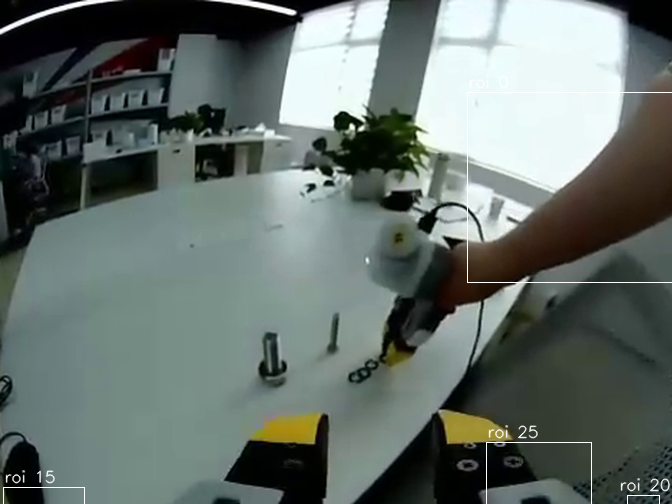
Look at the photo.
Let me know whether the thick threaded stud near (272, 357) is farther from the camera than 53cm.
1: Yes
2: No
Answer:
2
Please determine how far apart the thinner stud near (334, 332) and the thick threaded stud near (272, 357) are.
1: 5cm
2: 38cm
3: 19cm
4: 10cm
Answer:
4
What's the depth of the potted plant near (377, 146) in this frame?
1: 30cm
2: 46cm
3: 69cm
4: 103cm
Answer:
4
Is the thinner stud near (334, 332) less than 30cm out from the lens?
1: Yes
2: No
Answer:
2
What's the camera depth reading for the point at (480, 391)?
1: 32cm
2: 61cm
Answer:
1
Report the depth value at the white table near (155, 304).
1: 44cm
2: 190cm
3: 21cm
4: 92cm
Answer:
1
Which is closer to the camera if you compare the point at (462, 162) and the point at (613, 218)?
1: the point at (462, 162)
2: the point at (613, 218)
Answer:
2
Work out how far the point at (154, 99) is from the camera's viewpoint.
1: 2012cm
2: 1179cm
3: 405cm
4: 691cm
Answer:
3
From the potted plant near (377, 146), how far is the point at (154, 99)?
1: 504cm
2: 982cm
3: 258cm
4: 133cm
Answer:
1
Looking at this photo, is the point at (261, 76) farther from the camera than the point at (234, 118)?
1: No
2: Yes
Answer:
1
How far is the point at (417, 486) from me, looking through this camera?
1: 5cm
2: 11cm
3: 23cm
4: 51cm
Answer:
3
